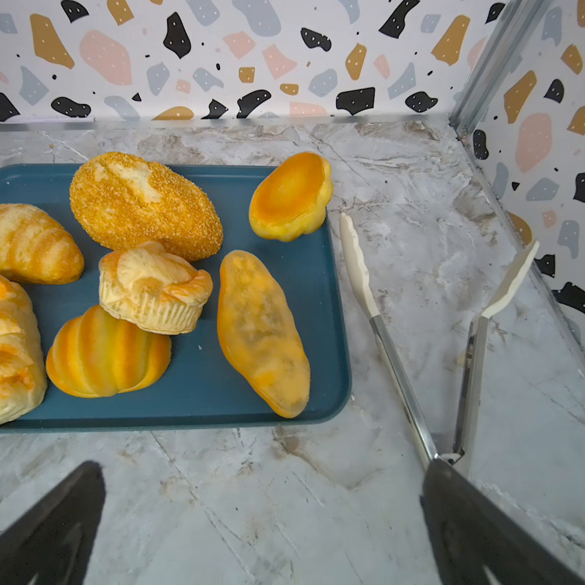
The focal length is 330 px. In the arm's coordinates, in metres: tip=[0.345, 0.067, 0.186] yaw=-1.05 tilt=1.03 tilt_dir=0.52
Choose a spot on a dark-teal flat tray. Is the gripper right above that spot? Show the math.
Dark-teal flat tray: pixel (198, 374)
Going straight down, the gripper lands at: (259, 497)
Error right in the picture ≈ -0.051 m
Error up in the picture ≈ 0.084 m
Picture right, in the arm's axes = (cos(yaw), sin(yaw)) = (cos(-1.05), sin(-1.05)) = (0.498, -0.867)
Picture up, in the arm's axes = (-sin(yaw), cos(yaw)) = (0.867, 0.498)
Move = error right × picture right + error up × picture up = -0.051 × (0.498, -0.867) + 0.084 × (0.867, 0.498) = (0.047, 0.086) m
Goal = tip + move = (0.345, 0.067) + (0.047, 0.086) = (0.392, 0.153) m
Length of the move = √(0.047² + 0.086²) = 0.098 m
Lined up (within 0.02 m)? 0.098 ≥ 0.02, so no
